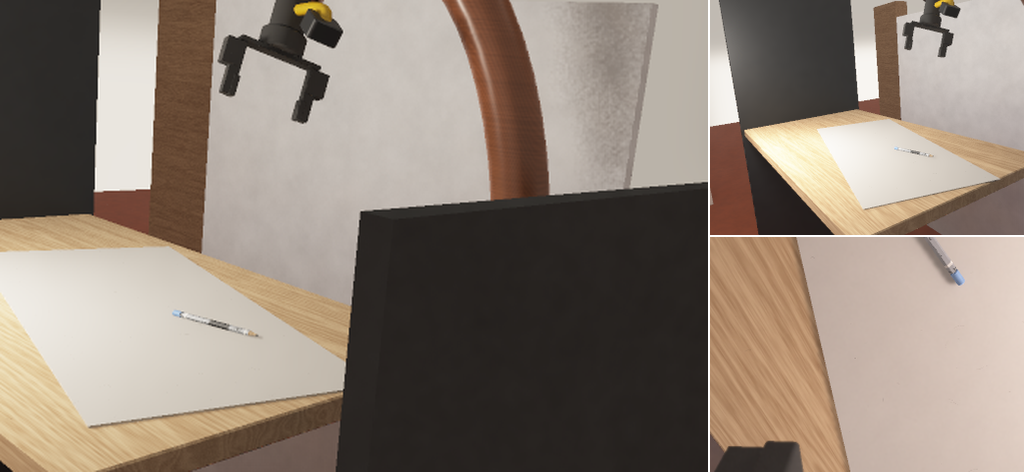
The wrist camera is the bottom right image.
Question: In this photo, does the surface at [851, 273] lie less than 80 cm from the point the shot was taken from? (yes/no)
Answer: Yes.

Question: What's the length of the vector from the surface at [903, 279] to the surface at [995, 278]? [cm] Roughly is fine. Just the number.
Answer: 8

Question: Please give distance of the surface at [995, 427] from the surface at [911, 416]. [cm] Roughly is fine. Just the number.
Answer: 9

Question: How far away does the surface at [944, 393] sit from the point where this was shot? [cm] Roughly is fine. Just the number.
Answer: 40

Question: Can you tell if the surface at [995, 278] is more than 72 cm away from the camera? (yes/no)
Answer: No.

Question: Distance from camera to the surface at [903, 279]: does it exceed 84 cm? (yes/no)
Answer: No.

